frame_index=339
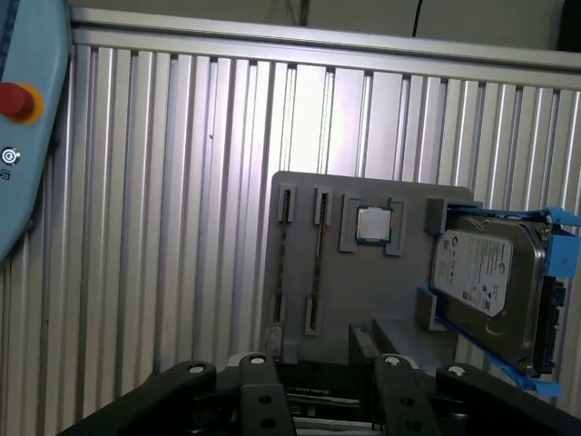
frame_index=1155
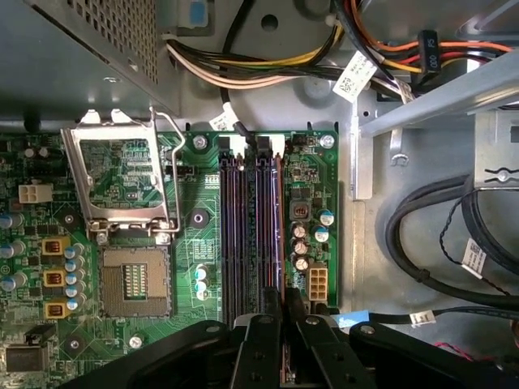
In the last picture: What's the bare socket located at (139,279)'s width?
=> 4.0 centimeters
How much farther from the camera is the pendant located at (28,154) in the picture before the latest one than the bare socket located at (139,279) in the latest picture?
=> 14.5 centimeters
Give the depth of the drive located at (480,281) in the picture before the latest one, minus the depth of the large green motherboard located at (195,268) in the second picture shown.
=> 9.7 centimeters
